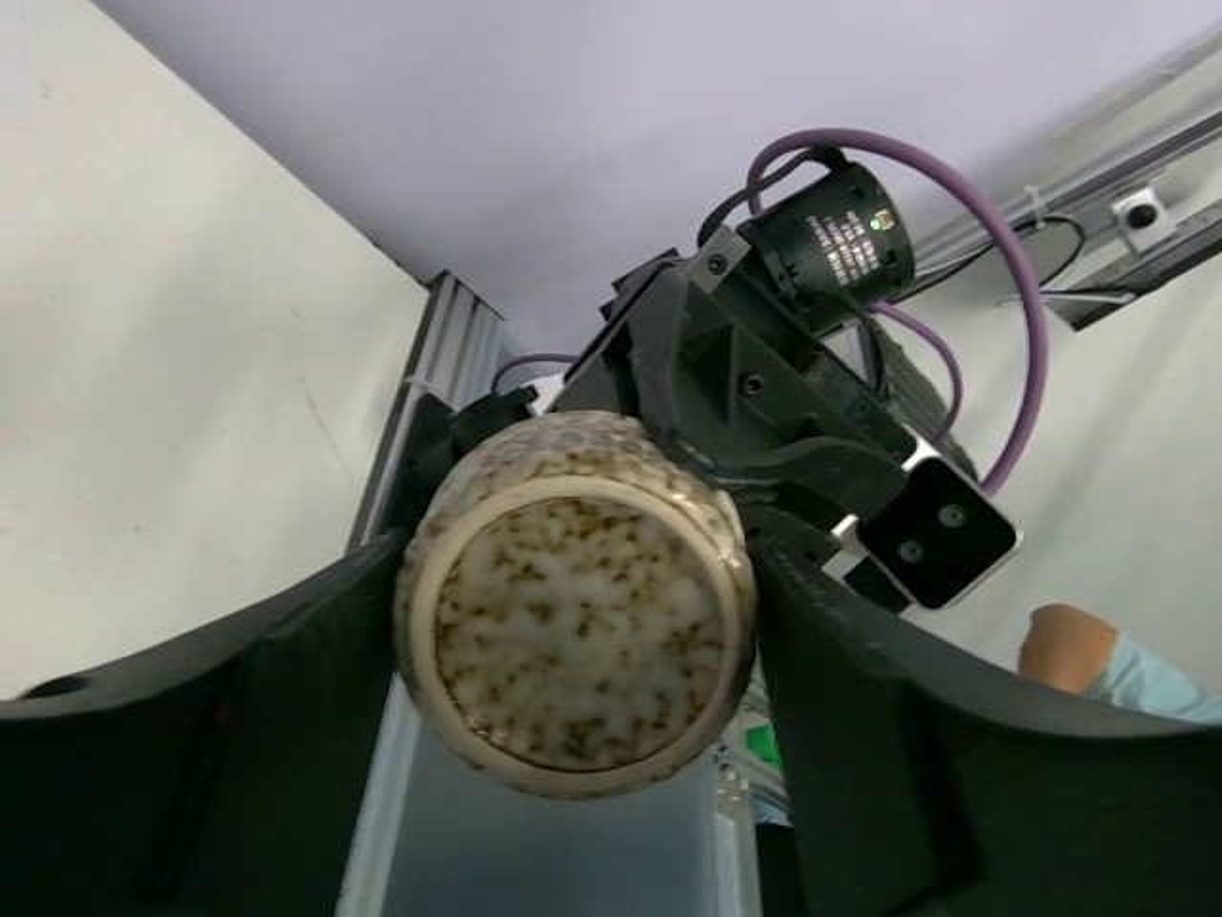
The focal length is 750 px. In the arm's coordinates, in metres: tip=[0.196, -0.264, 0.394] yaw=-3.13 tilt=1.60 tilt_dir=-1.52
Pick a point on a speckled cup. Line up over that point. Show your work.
Speckled cup: pixel (583, 619)
Spot straight below the gripper: (578, 552)
Gap right in the image ≈ -0.004 m
Gap up in the image ≈ -0.020 m
Image right, in the arm's axes = (cos(yaw), sin(yaw)) = (cos(-3.13), sin(-3.13)) = (-1.000, -0.012)
Image up, in the arm's axes = (-sin(yaw), cos(yaw)) = (0.012, -1.000)
Move = gap right * image right + gap up * image up = -0.004 * (-1.000, -0.012) + (-0.020) * (0.012, -1.000) = (0.004, 0.020) m
Target = tip + move = (0.196, -0.264) + (0.004, 0.020) = (0.200, -0.244) m
Length of the move = sqrt(0.004^2 + 0.020^2) = 0.02040 m
Lined up to begin with (within 0.02 m)? 0.02040 >= 0.02, so no
